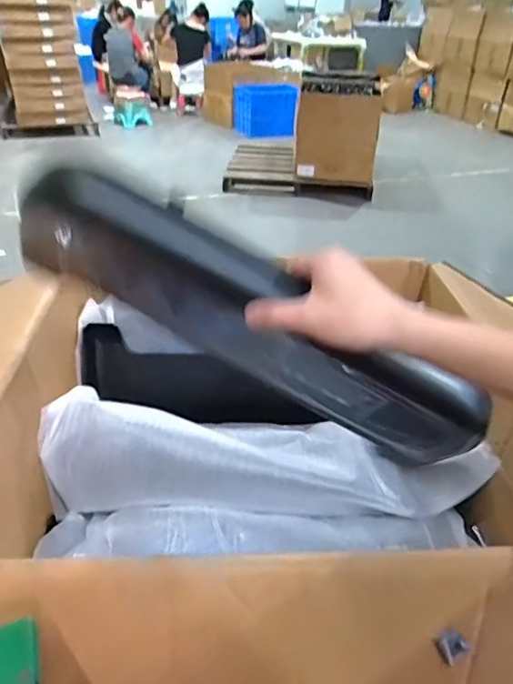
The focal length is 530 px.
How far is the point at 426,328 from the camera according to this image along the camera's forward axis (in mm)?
397

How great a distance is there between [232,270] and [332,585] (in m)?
0.262

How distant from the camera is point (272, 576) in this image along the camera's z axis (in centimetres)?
40.5

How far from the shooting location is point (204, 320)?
49.9cm

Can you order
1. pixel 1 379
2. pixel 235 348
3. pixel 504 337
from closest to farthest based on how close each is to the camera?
pixel 504 337 < pixel 235 348 < pixel 1 379

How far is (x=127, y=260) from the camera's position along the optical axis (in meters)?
0.471

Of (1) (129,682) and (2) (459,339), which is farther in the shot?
(1) (129,682)

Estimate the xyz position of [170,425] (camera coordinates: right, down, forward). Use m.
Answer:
(-0.104, 0.101, 0.646)

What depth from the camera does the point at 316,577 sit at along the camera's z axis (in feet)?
1.342

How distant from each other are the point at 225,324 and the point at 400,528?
323mm

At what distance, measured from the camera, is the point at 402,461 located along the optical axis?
1.871 ft

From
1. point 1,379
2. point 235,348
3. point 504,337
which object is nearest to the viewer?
point 504,337

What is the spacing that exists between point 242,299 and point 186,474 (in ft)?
0.879

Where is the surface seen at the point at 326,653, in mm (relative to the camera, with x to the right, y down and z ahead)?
(58, 257, 440)

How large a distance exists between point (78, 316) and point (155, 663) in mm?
513

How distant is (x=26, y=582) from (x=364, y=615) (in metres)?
0.262

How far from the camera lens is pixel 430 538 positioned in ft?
2.025

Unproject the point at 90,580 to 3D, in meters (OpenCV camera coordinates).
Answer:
(-0.123, 0.177, 0.397)

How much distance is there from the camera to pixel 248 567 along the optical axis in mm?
404

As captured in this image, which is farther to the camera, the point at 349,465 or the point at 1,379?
the point at 349,465

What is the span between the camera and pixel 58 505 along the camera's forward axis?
2.323ft

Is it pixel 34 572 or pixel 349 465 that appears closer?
pixel 34 572

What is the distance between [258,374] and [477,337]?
224 mm
